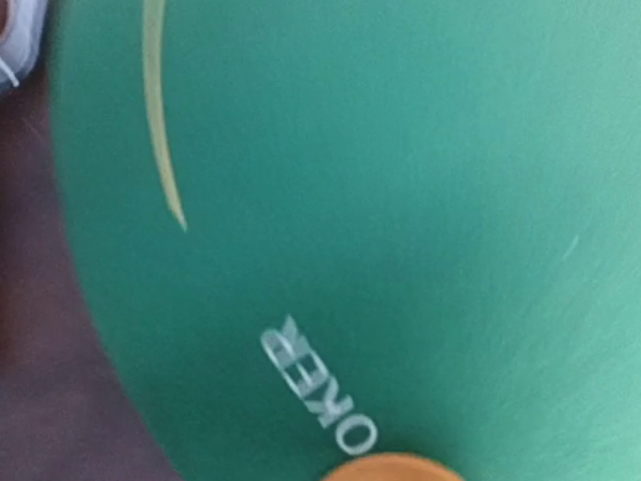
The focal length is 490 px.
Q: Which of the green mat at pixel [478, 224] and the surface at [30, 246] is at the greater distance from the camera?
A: Comparing the surface at [30, 246] and the green mat at pixel [478, 224], the more distant object is the surface at [30, 246].
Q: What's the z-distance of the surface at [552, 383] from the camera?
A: The estimated depth of the surface at [552, 383] from the camera is 109 mm.
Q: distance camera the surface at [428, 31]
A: The depth of the surface at [428, 31] is 117 mm.
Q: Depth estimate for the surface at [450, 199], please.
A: Along the camera's viewing axis, the surface at [450, 199] is 115 mm out.
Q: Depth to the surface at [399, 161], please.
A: The z-distance from the camera to the surface at [399, 161] is 118 mm.
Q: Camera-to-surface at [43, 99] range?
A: From where the picture was taken, the surface at [43, 99] is about 137 mm away.
